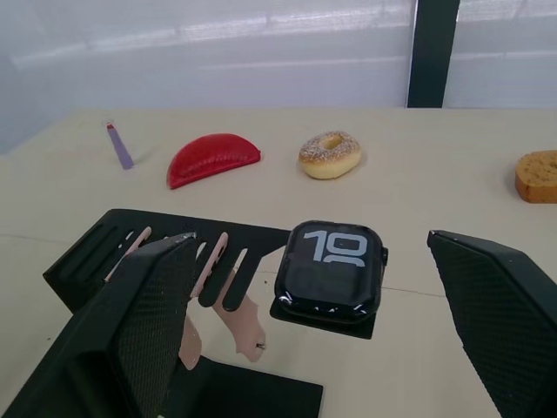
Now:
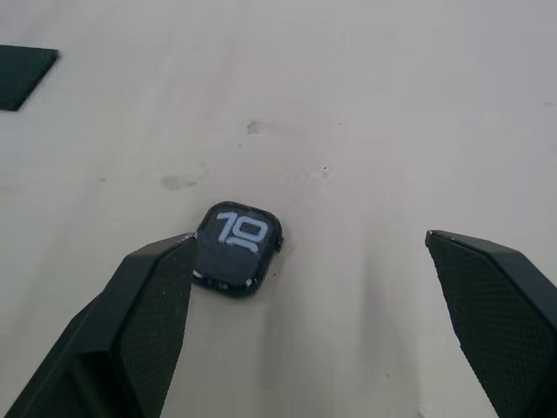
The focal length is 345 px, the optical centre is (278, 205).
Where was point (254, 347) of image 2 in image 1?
out of view
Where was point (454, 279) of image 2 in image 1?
on the gripper
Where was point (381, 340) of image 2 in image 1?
out of view
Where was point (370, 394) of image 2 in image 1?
out of view
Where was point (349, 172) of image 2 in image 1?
out of view
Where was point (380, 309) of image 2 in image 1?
out of view
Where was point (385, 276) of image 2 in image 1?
out of view
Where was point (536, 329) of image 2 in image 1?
on the gripper
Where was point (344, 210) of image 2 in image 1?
out of view
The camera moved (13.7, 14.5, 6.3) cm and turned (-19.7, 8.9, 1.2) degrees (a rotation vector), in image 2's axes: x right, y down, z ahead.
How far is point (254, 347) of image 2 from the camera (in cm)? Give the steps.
In image 1: out of view, so can't triangulate
Depth by eye ≈ 12.5 cm
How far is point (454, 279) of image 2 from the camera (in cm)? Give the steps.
In image 1: it moves with the camera, so can't triangulate
Depth by eye ≈ 8.7 cm
